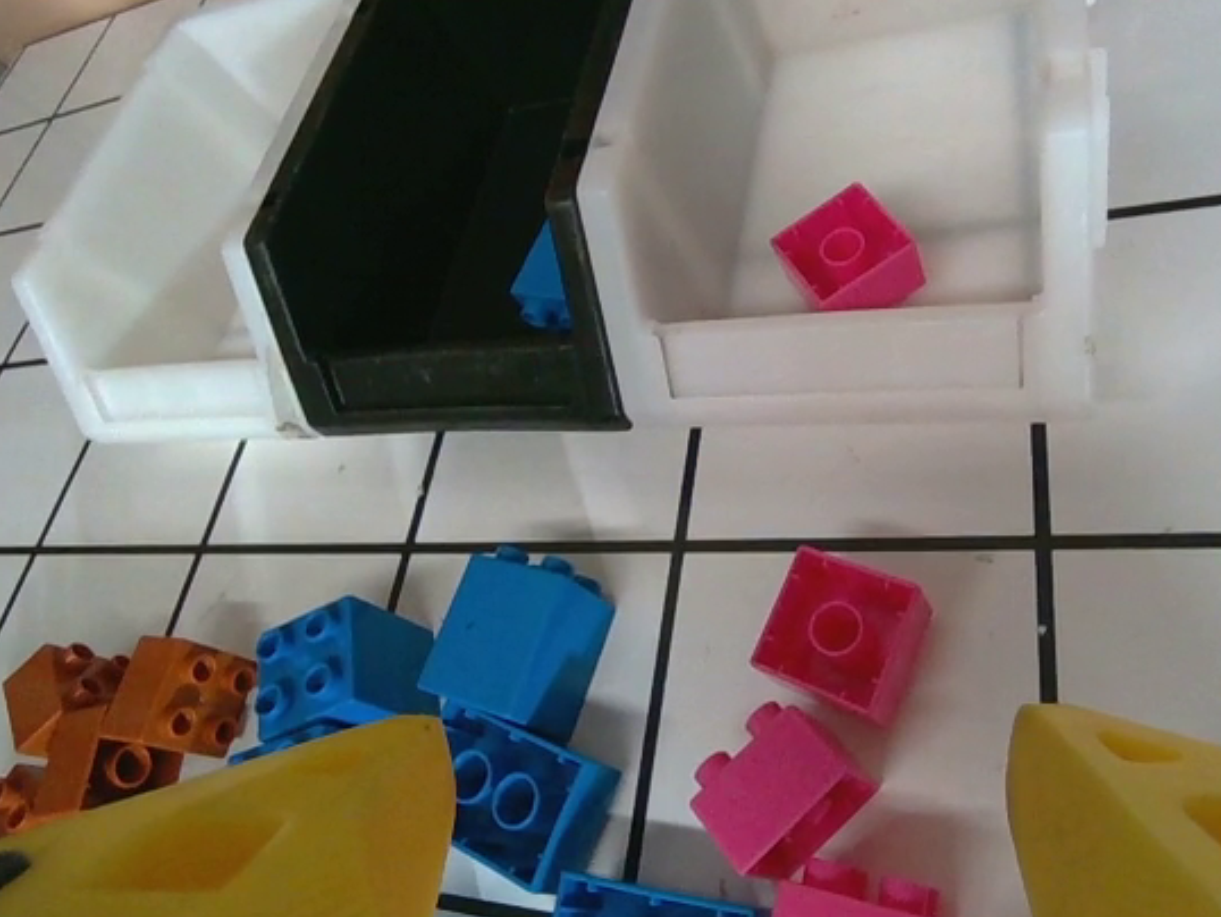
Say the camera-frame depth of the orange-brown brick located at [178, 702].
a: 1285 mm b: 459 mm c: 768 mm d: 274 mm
d
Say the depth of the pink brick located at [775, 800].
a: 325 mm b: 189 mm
b
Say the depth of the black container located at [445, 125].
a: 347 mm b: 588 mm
a
